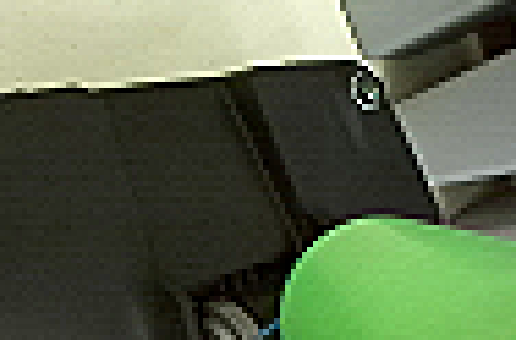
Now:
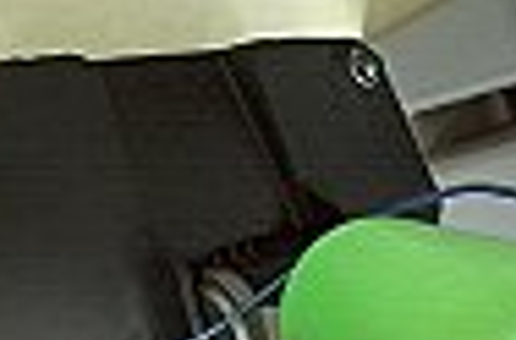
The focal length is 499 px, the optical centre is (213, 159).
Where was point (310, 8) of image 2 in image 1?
[308, 29]
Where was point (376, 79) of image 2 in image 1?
[376, 101]
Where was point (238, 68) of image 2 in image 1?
[239, 94]
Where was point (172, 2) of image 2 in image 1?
[172, 27]
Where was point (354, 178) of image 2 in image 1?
[356, 202]
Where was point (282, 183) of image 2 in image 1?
[285, 209]
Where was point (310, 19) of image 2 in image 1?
[308, 39]
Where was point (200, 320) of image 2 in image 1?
out of view
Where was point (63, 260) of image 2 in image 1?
[67, 295]
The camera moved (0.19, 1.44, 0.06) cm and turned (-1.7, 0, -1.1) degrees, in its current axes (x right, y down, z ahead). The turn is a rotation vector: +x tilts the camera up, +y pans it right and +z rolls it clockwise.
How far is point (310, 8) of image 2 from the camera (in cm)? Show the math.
In image 1: (308, 29)
Lens distortion: small
Corrected for the turn = (308, 29) rotated by (1.7, 0, 1.1) degrees = (311, 15)
Parallax in y = 15 − 8 = 7 px, too small to triangulate
Depth by eye ≈ 106.7 cm
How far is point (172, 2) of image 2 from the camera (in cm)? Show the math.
In image 1: (172, 27)
Lens distortion: small
Corrected for the turn = (172, 27) rotated by (1.7, 0, 1.1) degrees = (174, 10)
Parallax in y = 10 − 2 = 8 px, too small to triangulate
Depth by eye ≈ 91.1 cm
